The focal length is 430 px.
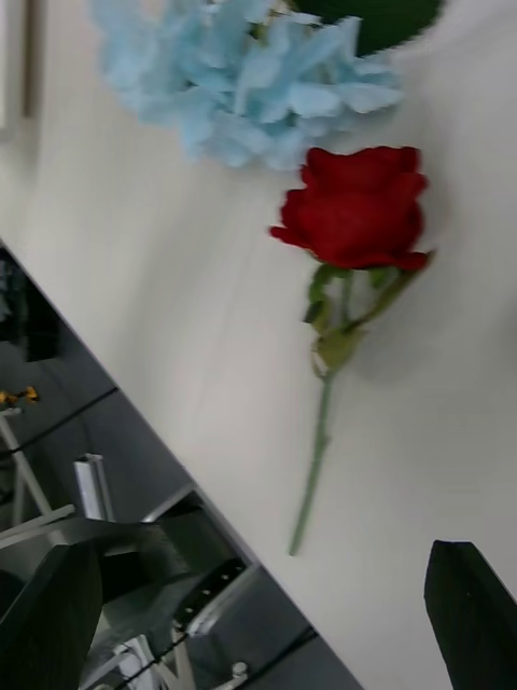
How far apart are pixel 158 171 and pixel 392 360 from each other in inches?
11.37

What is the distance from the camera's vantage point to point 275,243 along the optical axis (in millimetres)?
321

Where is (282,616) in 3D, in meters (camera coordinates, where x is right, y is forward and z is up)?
(0.110, 1.546, -0.993)

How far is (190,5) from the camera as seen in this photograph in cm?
18.3

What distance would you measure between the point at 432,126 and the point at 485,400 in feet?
0.505

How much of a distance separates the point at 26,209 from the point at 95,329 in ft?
0.878

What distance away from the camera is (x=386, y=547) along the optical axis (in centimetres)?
29.3

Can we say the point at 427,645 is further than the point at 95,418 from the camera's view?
No

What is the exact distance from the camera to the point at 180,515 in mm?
707

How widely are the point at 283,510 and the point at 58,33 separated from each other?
59.9 cm

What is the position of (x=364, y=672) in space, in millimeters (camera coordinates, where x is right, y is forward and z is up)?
(86, 324, -252)

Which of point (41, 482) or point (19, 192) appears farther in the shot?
point (41, 482)

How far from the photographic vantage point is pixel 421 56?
0.229 m

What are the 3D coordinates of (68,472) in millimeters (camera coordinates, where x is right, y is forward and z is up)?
(-1208, 2756, -827)

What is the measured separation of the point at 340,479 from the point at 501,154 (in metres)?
0.227

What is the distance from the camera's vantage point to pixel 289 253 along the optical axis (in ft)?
1.029

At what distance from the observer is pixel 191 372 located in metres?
0.421

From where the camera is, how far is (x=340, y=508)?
31.6 centimetres

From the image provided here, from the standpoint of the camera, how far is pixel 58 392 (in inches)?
104.67

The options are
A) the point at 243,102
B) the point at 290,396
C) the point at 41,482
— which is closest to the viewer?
the point at 243,102

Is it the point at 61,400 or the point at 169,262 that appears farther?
the point at 61,400

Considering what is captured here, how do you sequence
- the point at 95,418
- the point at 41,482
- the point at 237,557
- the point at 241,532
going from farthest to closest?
1. the point at 41,482
2. the point at 95,418
3. the point at 237,557
4. the point at 241,532

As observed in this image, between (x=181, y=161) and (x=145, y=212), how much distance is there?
7.5 cm
